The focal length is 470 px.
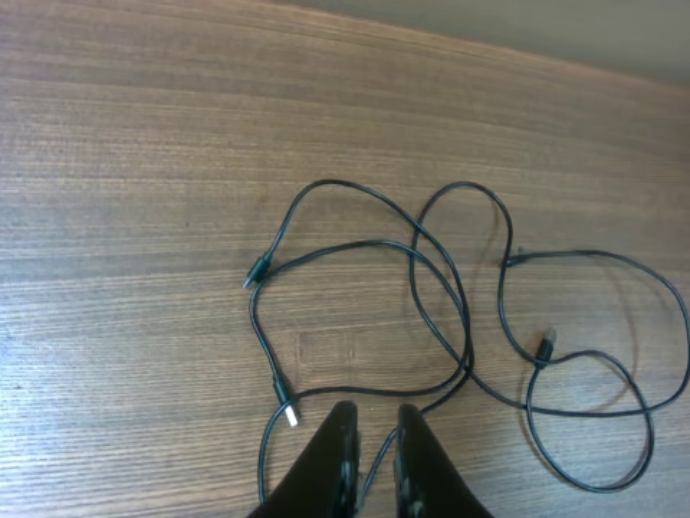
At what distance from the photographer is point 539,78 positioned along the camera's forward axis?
455 mm

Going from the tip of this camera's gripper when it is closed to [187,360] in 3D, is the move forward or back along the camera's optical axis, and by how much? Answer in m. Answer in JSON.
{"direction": "forward", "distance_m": 0.199}

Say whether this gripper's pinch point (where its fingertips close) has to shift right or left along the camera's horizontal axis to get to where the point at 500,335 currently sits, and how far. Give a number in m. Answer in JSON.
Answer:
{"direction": "right", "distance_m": 0.114}

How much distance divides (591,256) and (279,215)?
27.5 cm

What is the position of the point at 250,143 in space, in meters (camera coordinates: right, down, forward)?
(-0.069, -0.086, 0.352)

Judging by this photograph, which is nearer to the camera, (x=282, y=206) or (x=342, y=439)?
(x=342, y=439)

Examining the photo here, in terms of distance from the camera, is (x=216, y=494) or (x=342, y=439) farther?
(x=216, y=494)

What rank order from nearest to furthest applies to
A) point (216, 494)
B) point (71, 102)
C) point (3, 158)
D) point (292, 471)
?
1. point (292, 471)
2. point (216, 494)
3. point (3, 158)
4. point (71, 102)

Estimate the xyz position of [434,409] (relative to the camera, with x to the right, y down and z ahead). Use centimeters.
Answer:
(6.3, 10.5, 32.2)

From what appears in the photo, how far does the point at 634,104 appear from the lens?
48.3 centimetres

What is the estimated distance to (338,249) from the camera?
342mm

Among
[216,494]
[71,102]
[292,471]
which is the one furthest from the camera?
[71,102]

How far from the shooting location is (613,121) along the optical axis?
1.522 ft

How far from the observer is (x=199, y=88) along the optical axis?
0.356 metres

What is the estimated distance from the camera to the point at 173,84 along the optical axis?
351 mm

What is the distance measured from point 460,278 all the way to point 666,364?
207 millimetres

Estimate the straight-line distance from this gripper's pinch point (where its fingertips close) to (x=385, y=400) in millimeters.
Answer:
230

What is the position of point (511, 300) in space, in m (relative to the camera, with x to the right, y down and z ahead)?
(0.134, 0.033, 0.365)

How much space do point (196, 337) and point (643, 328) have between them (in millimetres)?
368

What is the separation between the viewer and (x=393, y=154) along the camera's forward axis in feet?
1.249

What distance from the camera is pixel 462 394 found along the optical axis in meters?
0.330

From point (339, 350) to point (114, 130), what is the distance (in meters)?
0.215

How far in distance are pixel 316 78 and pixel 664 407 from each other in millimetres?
400

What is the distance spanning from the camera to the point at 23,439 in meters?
0.262

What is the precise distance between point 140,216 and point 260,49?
16.9 cm

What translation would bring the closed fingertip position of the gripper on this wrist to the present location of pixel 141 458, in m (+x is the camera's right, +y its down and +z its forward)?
(-0.121, 0.079, 0.177)

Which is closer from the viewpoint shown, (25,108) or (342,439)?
(342,439)
